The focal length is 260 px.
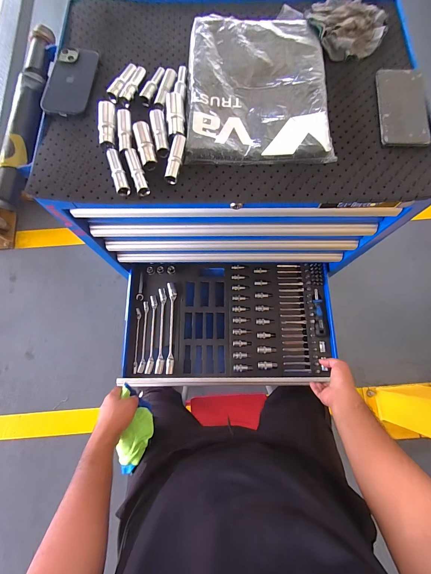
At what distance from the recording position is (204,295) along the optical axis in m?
0.787

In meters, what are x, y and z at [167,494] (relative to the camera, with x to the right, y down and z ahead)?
(-0.067, 0.289, 0.365)

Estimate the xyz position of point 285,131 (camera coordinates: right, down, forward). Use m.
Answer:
(0.117, -0.259, 0.437)

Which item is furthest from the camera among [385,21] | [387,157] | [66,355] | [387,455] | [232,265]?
[66,355]

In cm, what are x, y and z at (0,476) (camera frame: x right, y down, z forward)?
(-98.1, 86.9, 119.9)

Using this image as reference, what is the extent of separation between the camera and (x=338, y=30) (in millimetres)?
496

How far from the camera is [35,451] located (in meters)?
1.230

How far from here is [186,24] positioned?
1.708ft

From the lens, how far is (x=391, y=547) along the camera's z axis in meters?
0.322

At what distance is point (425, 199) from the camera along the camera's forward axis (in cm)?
41.6

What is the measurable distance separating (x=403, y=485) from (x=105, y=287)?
137.5cm

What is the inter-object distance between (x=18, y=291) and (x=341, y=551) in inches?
65.31

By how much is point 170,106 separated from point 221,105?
0.088 meters

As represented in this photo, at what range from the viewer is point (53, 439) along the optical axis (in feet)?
4.043

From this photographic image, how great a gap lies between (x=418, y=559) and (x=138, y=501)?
39.8 centimetres

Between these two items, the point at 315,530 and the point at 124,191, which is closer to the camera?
the point at 315,530

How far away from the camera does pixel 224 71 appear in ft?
1.540

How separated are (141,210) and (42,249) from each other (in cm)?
124.8

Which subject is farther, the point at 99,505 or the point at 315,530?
the point at 99,505

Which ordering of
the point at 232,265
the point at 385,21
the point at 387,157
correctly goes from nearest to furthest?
the point at 387,157 < the point at 385,21 < the point at 232,265

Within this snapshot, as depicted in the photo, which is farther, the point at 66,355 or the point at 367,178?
the point at 66,355

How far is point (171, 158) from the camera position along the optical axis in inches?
16.48

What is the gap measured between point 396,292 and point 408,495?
123.7cm
